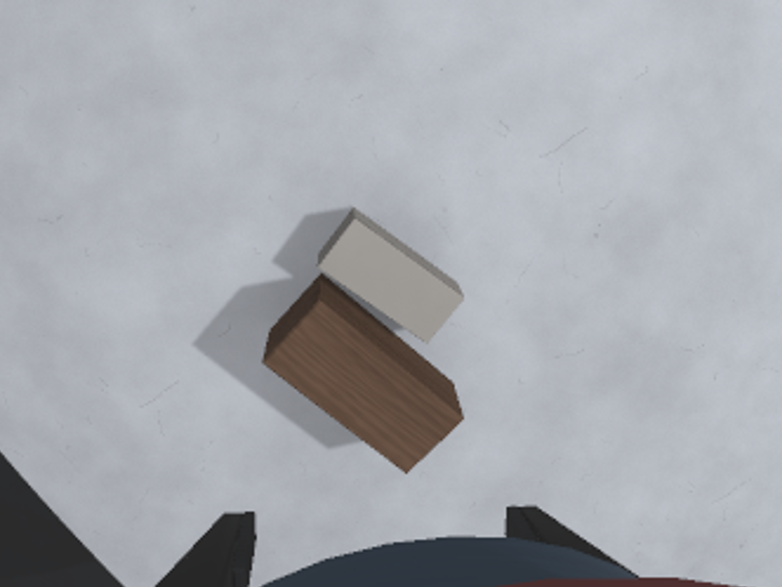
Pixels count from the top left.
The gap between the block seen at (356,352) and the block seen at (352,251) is 0.7 cm.
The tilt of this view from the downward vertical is 19°.
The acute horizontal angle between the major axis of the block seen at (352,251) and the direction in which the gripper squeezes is 36°.
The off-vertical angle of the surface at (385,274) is 90°.
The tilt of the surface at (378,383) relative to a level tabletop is 0°.
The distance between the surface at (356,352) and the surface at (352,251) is 4.6 cm.
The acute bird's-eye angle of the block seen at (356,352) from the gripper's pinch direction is 41°.
